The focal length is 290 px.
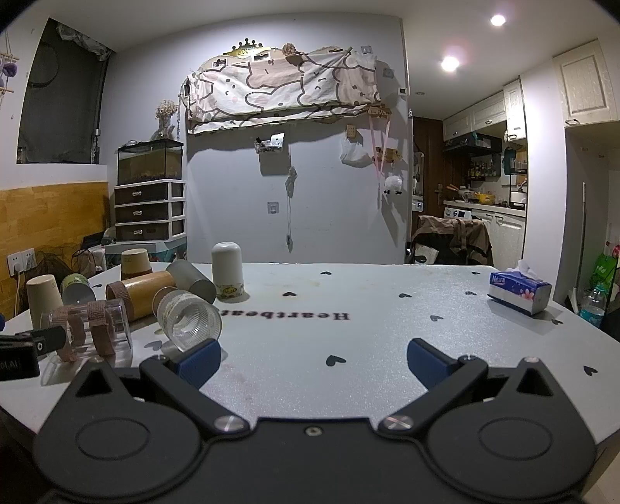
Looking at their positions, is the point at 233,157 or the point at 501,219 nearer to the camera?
the point at 233,157

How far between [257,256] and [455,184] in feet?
9.925

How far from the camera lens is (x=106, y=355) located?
1.023 feet

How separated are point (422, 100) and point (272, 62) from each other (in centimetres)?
205.1

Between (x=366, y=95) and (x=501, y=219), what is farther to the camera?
(x=501, y=219)

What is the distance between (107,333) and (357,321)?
1.245 ft

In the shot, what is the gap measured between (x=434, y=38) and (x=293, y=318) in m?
1.916

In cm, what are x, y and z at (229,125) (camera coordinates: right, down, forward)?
(-42.8, -70.8, 125.0)

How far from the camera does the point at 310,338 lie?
1.350 ft

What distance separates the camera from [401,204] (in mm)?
1375

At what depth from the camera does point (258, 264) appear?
815 millimetres

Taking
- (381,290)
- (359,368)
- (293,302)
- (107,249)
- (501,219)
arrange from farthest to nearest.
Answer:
(501,219), (107,249), (381,290), (293,302), (359,368)

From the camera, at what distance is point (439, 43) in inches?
52.53

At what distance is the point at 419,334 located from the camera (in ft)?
1.352

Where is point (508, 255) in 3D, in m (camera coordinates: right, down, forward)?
(1.554, -0.110, 1.960)

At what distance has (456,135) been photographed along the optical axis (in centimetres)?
286.9

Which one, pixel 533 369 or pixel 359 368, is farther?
pixel 359 368

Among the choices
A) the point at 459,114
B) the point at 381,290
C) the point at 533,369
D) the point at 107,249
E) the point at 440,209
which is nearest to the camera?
the point at 533,369

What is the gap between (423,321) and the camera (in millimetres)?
457

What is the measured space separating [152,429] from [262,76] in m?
1.544

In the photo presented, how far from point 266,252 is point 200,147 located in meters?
0.660

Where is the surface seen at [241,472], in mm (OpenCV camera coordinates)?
(-14, 38, 42)

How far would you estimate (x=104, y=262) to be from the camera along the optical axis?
113.6cm
